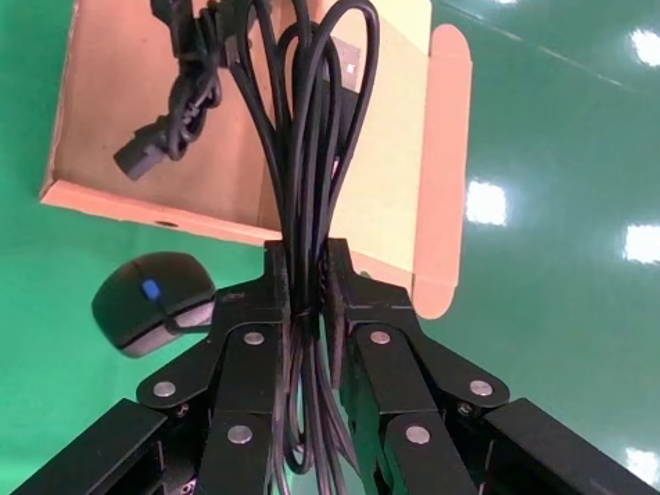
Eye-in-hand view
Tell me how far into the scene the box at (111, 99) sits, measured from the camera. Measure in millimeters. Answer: Around 417 mm.
